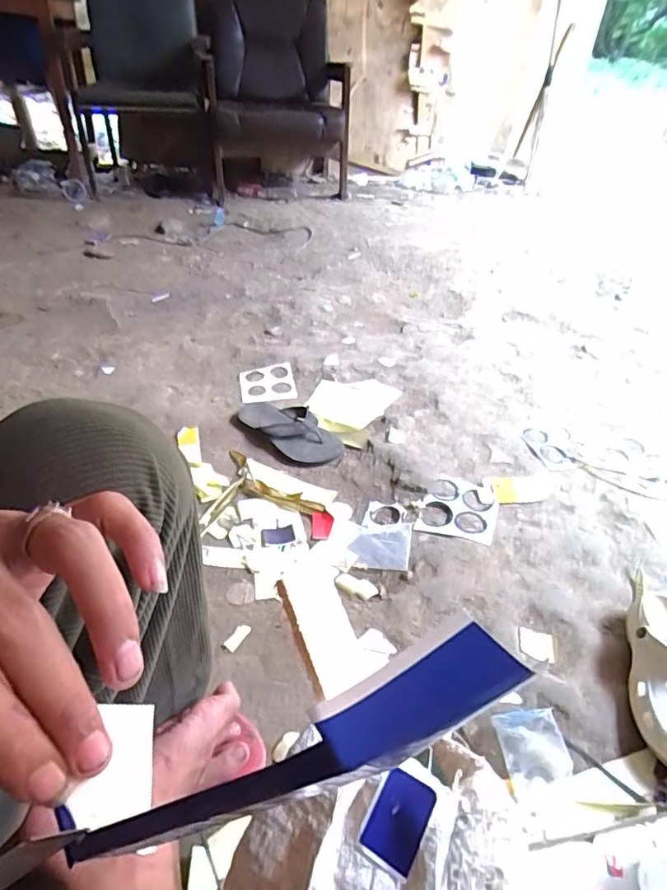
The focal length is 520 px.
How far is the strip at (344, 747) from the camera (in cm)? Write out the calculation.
Opposite edges: (78, 862), (481, 626)
Real size ≈ 11.6 cm
Apparent size = √((481 - 78)² + (862 - 626)²) = 467 px
Distance = focal length × real size / apparent size = 520 × 11.6 / 467 = 12.9 cm
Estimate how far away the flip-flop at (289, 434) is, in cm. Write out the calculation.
Opposite edges: (255, 403), (332, 462)
Real size ≈ 21.5 cm
Apparent size = √((332 - 255)² + (462 - 403)²) = 97 px
Distance = focal length × real size / apparent size = 520 × 21.5 / 97 = 115.3 cm
